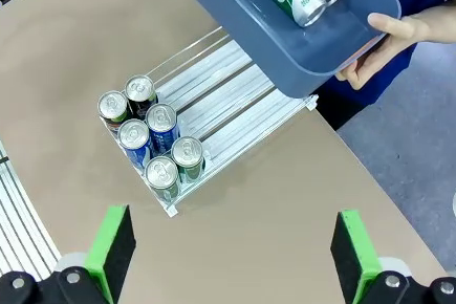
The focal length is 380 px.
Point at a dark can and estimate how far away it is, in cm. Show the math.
Pixel: (139, 89)
Opposite edges: (130, 101), (154, 90)
Size in the image = √((154 − 130)² + (101 − 90)²) = 26 px
Real size ≈ 4.5 cm
Distance = focal length × real size / size in the image = 380 × 4.5 / 26 = 65.8 cm
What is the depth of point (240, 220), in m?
0.69
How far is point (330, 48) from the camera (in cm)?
51.4
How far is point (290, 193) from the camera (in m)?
0.72
